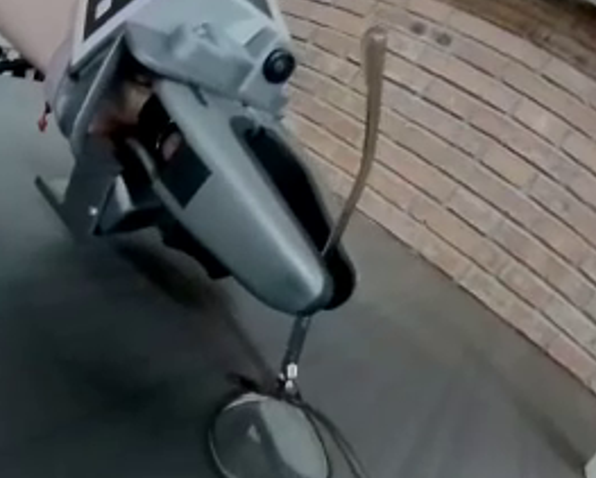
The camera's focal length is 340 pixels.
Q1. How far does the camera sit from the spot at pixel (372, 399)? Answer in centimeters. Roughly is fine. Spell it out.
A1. Twenty centimetres.

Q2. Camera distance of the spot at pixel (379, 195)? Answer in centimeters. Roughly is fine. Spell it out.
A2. Eighty-one centimetres.

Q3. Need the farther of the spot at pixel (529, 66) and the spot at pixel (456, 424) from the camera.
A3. The spot at pixel (529, 66).

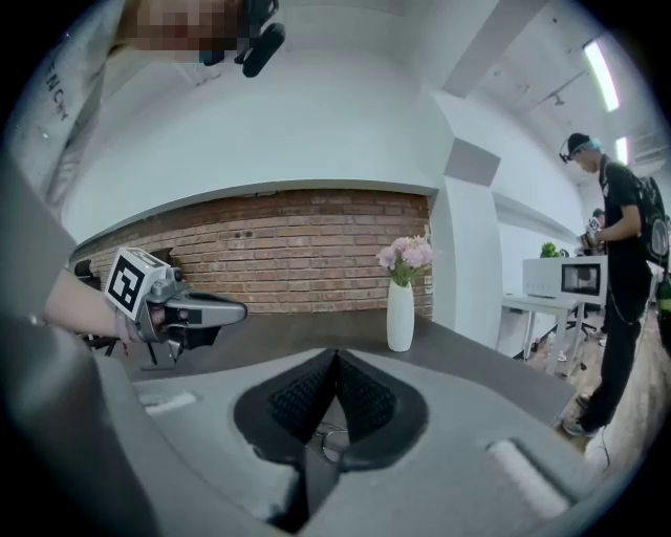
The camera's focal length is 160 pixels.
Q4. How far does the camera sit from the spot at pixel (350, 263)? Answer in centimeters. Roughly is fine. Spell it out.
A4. Eighty-six centimetres.

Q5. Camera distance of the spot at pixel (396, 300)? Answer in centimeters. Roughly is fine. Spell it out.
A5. Forty centimetres.

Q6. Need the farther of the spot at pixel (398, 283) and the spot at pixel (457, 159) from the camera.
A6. The spot at pixel (457, 159).

